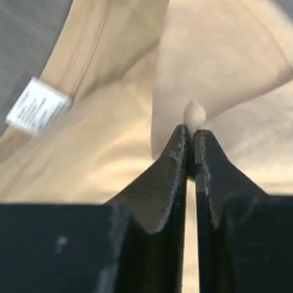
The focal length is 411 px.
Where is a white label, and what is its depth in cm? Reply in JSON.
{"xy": [35, 104], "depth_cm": 26.8}
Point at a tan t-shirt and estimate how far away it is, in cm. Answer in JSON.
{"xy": [223, 45], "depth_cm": 30.9}
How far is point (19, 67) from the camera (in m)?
0.264
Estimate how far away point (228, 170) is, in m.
0.104
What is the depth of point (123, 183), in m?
0.282
